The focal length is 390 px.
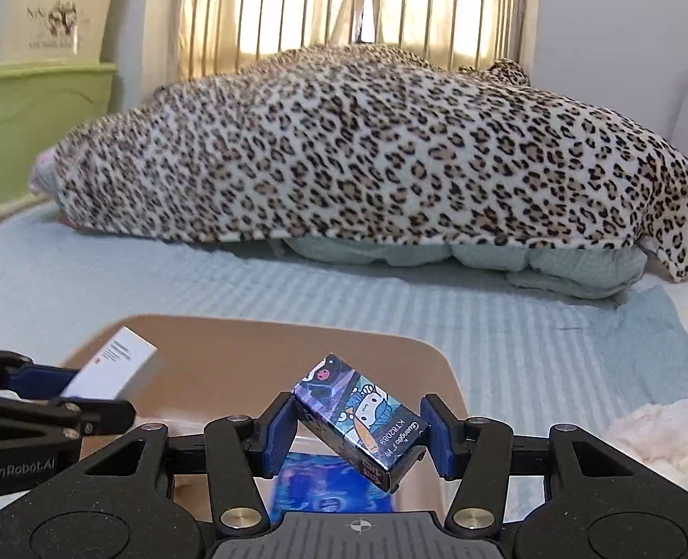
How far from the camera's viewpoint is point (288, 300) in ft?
1.929

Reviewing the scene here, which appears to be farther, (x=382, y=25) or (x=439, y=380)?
(x=382, y=25)

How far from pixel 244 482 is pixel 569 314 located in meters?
0.654

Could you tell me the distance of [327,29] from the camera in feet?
5.729

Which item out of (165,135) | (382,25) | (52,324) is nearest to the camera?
(52,324)

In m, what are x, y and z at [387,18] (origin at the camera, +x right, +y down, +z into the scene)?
(0.196, -1.313, 1.657)

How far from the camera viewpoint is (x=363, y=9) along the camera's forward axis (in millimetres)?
1669

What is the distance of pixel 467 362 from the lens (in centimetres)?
46.6

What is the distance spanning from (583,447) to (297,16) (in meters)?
2.213

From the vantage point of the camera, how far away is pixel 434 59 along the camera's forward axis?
1.701m

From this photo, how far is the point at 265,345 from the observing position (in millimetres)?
333

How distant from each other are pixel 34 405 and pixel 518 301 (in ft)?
2.113

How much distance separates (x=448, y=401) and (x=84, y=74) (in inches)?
63.33

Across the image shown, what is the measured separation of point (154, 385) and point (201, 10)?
1.957 metres

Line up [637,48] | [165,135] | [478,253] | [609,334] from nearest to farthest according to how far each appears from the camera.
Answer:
1. [609,334]
2. [478,253]
3. [165,135]
4. [637,48]

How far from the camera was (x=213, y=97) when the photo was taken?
2.475ft

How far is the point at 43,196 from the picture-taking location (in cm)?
101.3

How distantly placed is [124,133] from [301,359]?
77.7 cm

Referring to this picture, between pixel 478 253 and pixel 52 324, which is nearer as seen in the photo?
pixel 52 324

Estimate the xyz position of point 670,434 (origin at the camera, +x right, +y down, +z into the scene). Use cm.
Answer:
(25.5, 11.5, 21.2)

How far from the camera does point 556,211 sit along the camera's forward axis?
1.860ft

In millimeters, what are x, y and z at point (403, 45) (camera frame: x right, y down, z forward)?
(276, -1176, 1705)

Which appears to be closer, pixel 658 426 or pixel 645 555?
pixel 645 555
